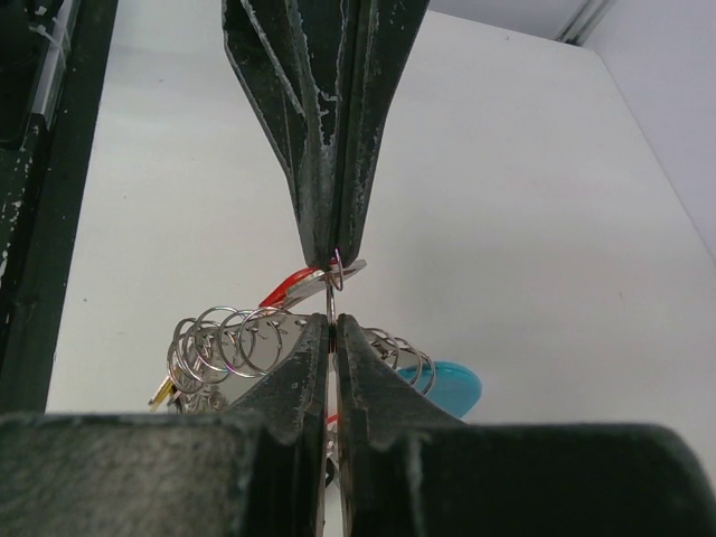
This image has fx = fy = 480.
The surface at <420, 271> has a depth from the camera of 44.4cm.
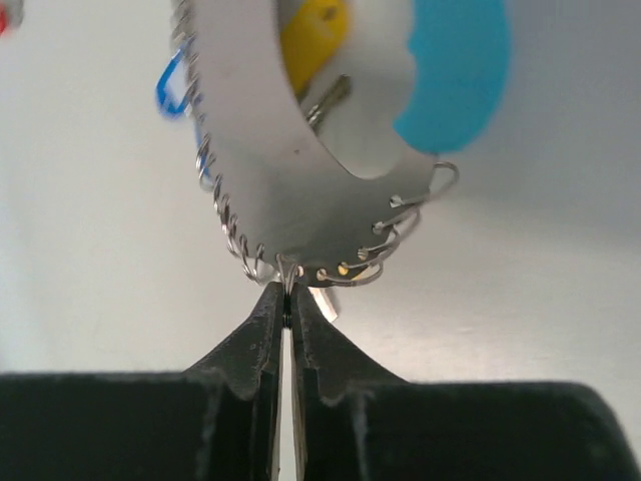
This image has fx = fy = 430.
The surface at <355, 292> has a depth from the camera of 19.7cm.
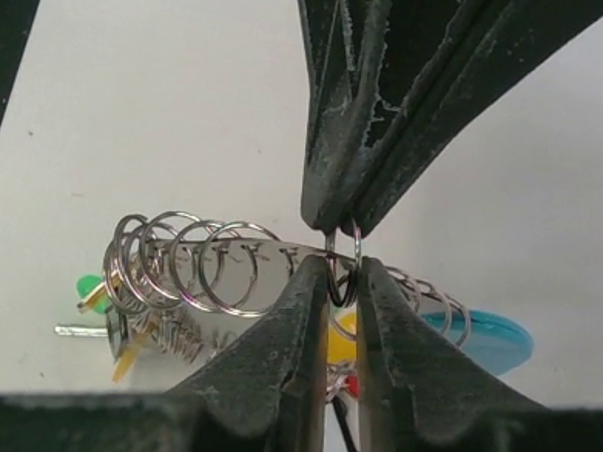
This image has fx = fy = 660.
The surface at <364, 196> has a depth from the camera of 12.9cm.
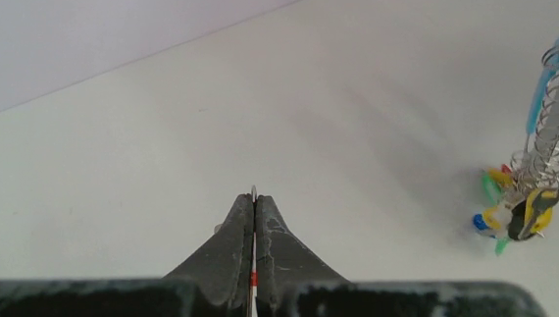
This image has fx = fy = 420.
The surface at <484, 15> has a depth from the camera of 72.5cm.
